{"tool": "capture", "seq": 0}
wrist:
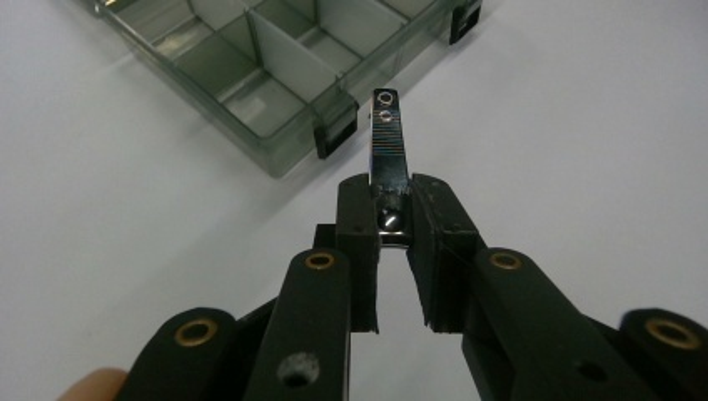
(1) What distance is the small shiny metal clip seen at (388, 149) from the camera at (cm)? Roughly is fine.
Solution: 12
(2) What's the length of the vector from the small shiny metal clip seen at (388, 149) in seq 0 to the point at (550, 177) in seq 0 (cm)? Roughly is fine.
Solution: 12
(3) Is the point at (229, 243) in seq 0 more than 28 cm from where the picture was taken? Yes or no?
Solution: no
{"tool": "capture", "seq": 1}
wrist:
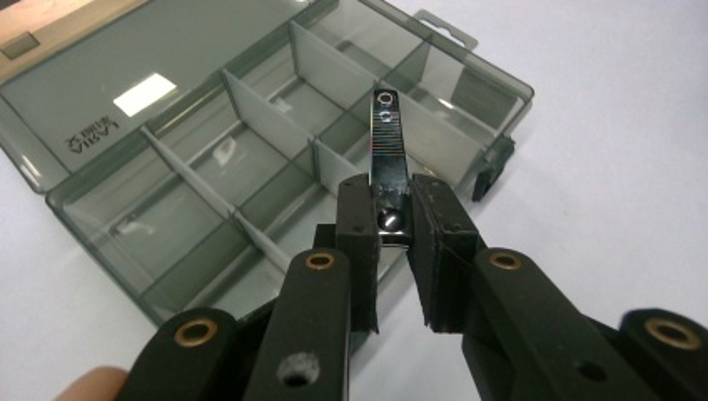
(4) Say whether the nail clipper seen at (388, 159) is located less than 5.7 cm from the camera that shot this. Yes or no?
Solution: no
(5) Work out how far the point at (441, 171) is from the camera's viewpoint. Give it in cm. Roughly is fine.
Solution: 20
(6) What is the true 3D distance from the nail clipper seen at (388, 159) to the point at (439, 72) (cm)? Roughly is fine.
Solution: 12
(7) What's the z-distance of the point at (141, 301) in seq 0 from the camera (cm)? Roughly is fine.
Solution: 16
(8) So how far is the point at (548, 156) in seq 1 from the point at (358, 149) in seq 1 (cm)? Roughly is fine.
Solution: 11
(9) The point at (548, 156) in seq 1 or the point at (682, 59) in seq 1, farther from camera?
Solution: point at (682, 59) in seq 1
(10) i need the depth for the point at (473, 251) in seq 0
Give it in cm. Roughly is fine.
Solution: 8
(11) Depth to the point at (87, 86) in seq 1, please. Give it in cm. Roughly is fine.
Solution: 22
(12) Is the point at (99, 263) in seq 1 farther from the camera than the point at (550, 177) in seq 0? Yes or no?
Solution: no
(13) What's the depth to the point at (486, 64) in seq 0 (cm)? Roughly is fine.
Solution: 23
